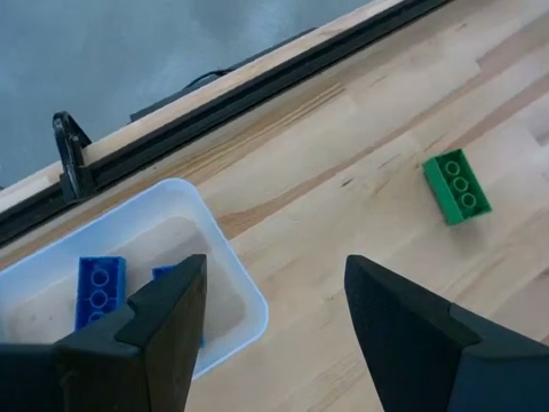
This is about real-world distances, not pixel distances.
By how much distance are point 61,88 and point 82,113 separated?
0.12 metres

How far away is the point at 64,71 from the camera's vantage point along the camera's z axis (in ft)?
4.07

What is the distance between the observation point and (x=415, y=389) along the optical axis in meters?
0.07

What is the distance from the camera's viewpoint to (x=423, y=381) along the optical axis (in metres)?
0.07

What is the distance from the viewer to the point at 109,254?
11.89 inches

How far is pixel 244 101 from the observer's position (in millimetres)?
348

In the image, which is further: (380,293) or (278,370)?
(278,370)

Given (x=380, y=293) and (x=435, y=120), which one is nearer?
(x=380, y=293)

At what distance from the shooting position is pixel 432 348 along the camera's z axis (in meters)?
0.07

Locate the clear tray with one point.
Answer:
[223, 245]

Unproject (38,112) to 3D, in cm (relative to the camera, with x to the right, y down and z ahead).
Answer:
(-79.5, -31.4, 118.9)

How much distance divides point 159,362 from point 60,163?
1.000 ft

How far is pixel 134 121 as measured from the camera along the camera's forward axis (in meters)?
0.34

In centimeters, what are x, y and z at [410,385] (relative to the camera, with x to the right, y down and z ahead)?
(2.7, 3.6, 7.6)

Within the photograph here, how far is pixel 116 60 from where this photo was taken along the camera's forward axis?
127.8 centimetres

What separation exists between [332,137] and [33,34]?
1.39m

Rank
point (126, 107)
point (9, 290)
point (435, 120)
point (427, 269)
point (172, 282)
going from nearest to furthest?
point (172, 282)
point (9, 290)
point (427, 269)
point (435, 120)
point (126, 107)

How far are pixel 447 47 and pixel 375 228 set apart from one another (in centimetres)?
22.3
